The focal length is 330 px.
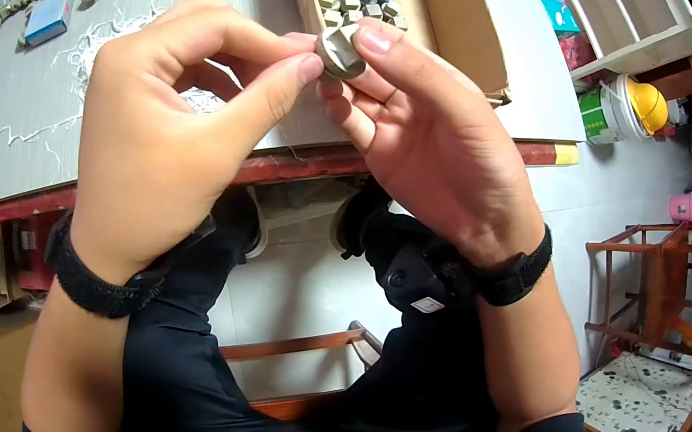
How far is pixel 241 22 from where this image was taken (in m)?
0.101

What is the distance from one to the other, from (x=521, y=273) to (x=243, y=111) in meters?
0.165

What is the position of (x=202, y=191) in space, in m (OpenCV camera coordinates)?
(-0.051, -0.009, 0.109)

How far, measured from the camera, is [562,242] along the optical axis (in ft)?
4.375

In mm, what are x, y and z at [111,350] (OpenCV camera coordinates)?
(-132, 77, 139)

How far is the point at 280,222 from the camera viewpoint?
2.283 feet

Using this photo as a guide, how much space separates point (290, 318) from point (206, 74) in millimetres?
886

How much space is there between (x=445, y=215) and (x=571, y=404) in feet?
0.807

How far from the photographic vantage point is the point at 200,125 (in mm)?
101

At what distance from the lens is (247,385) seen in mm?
925

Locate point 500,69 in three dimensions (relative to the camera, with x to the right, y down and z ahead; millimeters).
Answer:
(162, -150, 284)

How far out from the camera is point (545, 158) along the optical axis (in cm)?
43.7

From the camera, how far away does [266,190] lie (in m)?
0.669

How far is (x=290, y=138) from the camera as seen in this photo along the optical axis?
1.046 ft

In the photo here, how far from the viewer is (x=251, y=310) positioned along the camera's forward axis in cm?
89.9

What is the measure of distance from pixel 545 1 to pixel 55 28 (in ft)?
4.498

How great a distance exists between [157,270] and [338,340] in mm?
819
